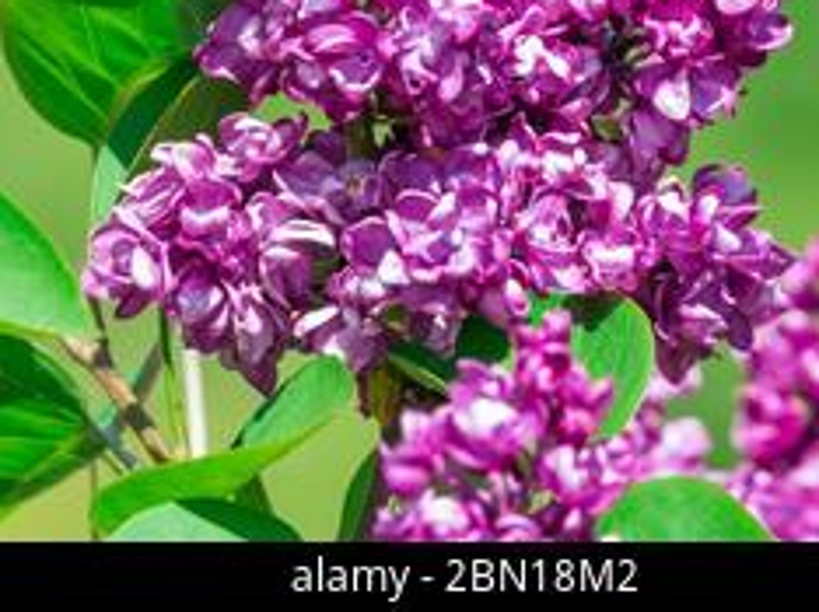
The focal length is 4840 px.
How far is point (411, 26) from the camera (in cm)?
81.1
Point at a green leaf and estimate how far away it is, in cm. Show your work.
Position in the image: (243, 456)
Edges: (99, 526), (351, 379)
Span in the image = sqrt((351 - 99)**2 + (526 - 379)**2) = 292 px
True span ~ 4.9 cm
Depth = focal length * true span / span in the image = 4840 * 4.9 / 292 = 81.2 cm
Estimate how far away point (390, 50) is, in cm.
81.0
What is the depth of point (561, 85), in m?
0.812
